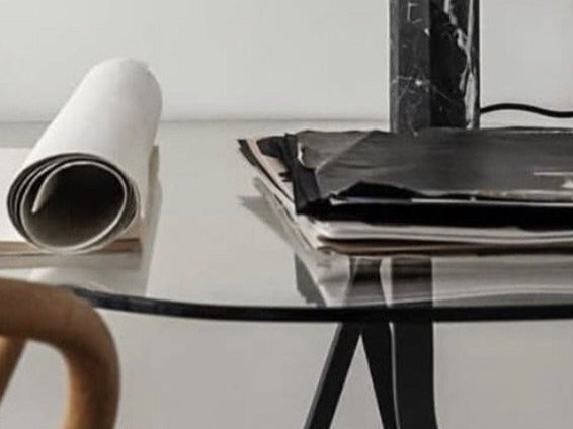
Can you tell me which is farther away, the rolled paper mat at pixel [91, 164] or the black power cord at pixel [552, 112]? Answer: The black power cord.
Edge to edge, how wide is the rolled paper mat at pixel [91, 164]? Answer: Approximately 10 centimeters.
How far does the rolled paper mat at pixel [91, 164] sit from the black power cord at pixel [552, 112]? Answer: Approximately 77 centimeters.
